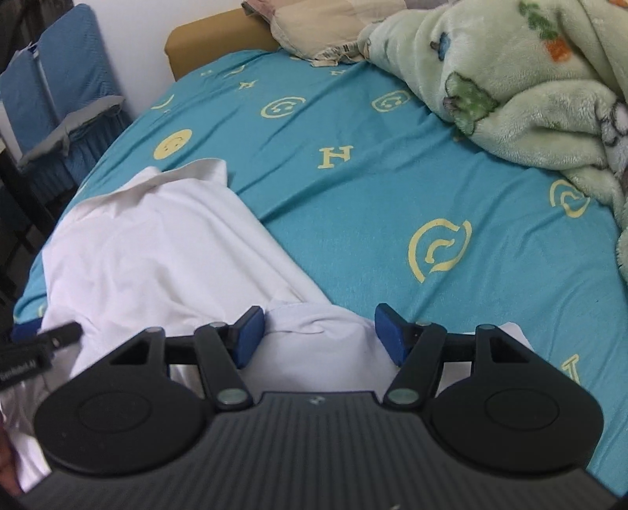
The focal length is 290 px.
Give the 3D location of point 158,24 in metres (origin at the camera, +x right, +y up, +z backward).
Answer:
(-0.614, 0.841, -0.754)

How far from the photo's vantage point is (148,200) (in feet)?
0.96

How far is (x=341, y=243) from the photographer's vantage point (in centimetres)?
25.7

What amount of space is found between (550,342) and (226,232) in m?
0.28

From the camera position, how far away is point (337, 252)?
251mm

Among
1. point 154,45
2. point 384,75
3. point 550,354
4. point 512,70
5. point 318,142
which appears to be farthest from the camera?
point 154,45

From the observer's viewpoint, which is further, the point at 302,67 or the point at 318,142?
the point at 302,67

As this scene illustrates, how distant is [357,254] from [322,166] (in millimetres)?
134

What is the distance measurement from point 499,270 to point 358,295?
126mm

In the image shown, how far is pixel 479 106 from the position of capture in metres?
0.28

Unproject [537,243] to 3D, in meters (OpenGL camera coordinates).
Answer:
(0.207, 0.000, -0.220)

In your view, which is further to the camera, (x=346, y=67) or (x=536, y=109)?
(x=346, y=67)

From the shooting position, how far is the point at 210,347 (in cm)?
7.9

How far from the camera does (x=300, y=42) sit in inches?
24.50

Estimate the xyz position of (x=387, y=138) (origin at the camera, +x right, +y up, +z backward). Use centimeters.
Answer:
(9.2, 14.1, -36.8)

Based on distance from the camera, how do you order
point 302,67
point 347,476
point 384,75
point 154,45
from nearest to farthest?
point 347,476 < point 384,75 < point 302,67 < point 154,45

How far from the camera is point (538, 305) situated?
18.7 cm

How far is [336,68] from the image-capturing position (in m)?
0.59

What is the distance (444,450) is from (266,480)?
32 millimetres

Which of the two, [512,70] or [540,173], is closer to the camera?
[512,70]

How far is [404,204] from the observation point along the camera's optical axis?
0.28m

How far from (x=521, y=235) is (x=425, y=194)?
4.32 inches

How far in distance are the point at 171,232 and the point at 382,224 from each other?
19.9 centimetres
